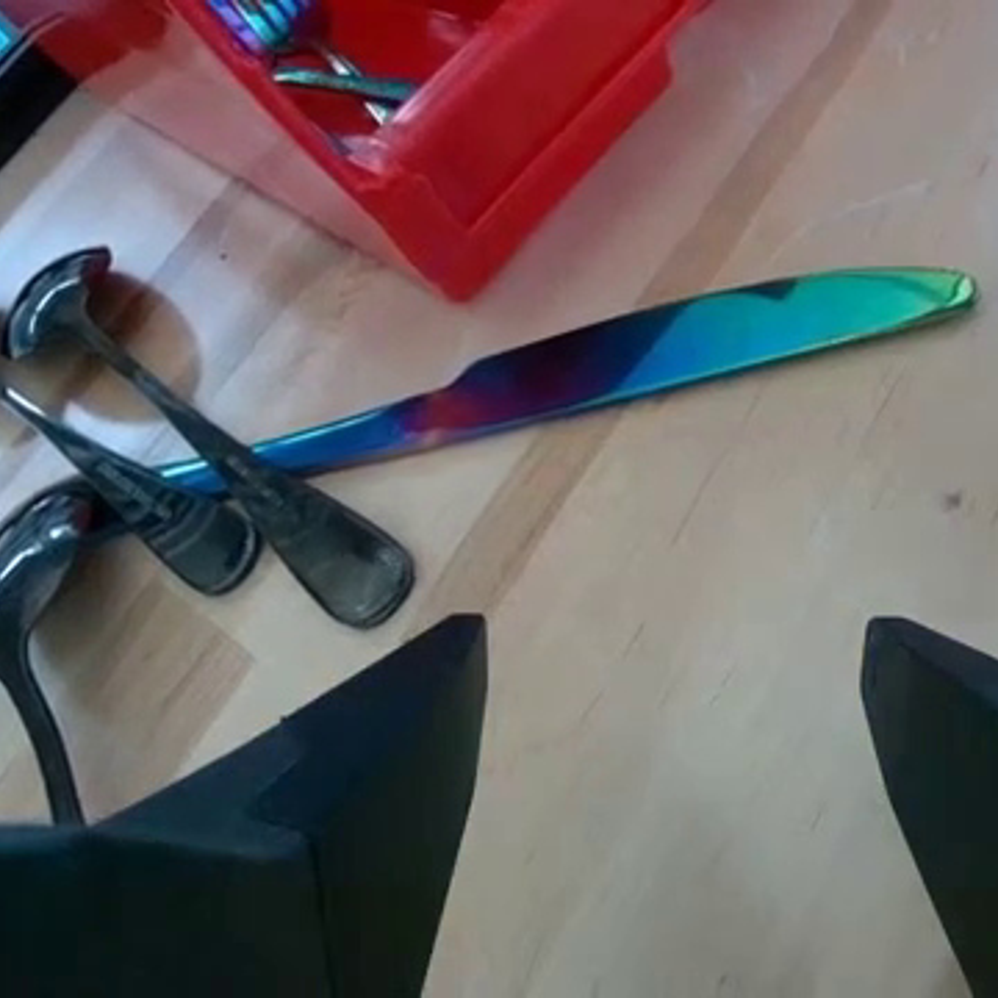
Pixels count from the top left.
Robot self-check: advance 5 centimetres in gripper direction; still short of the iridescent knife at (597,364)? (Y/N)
Y
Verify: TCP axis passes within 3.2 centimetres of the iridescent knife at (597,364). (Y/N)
Y
